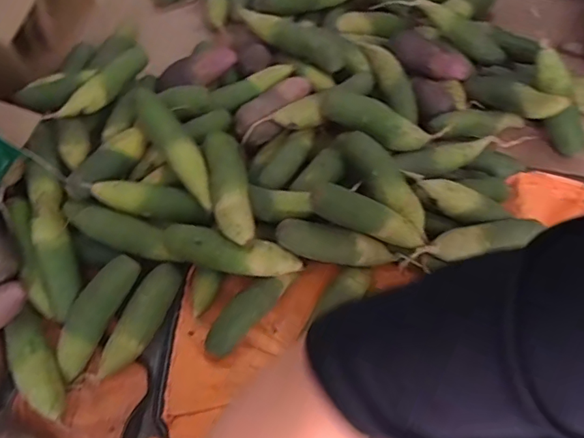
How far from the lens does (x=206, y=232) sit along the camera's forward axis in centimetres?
74.1

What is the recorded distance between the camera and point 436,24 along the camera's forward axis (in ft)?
3.518

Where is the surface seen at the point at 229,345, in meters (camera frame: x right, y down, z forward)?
(-0.099, 0.200, 0.747)

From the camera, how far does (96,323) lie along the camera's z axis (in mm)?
713

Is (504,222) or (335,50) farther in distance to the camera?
(335,50)

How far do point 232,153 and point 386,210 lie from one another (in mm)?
262

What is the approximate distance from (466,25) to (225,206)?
0.716 m

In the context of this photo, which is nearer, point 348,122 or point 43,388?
point 43,388

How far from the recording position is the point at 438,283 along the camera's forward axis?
0.233 metres

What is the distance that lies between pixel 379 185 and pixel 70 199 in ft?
1.677

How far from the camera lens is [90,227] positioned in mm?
738

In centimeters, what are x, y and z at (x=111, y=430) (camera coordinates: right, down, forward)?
(-26.2, 30.6, 66.9)

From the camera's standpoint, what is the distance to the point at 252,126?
2.729 ft

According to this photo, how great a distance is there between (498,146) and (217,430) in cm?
85.0

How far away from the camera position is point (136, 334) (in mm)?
721

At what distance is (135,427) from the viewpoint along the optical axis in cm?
67.9

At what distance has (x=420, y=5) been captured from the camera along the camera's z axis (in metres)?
1.054

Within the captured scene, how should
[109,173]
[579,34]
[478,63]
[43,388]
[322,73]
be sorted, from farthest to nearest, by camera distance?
[579,34]
[478,63]
[322,73]
[109,173]
[43,388]

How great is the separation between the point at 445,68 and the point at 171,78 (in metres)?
0.544

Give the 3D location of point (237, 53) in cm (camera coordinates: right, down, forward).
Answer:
(-10.9, -32.7, 93.8)

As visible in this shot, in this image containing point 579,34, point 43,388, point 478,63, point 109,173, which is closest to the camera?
point 43,388

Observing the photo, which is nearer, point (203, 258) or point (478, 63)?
point (203, 258)

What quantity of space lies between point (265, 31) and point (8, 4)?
1.679 ft
